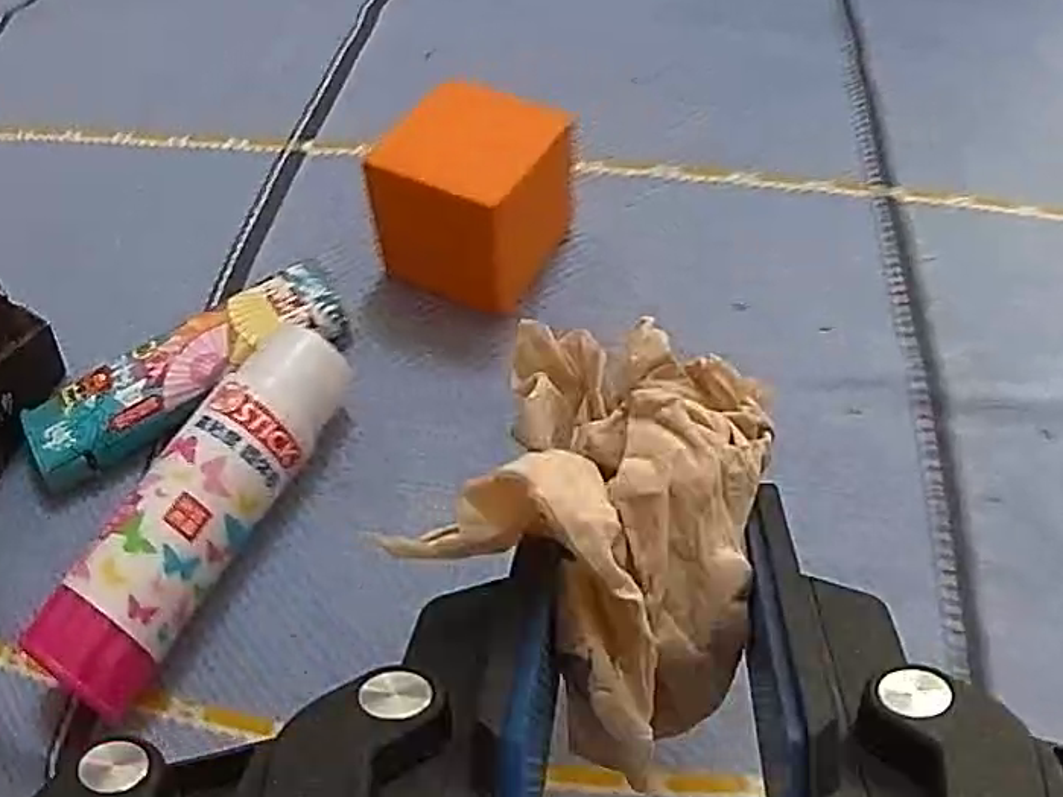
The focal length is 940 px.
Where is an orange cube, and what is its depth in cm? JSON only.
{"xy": [473, 192], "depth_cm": 19.1}
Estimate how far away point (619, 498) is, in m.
0.099
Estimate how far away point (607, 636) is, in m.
0.093
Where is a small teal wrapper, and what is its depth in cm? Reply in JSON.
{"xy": [177, 374], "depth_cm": 18.4}
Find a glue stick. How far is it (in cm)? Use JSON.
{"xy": [207, 496], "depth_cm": 15.3}
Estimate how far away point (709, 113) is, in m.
0.273
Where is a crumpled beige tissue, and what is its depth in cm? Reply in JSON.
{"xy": [648, 496], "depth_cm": 9.9}
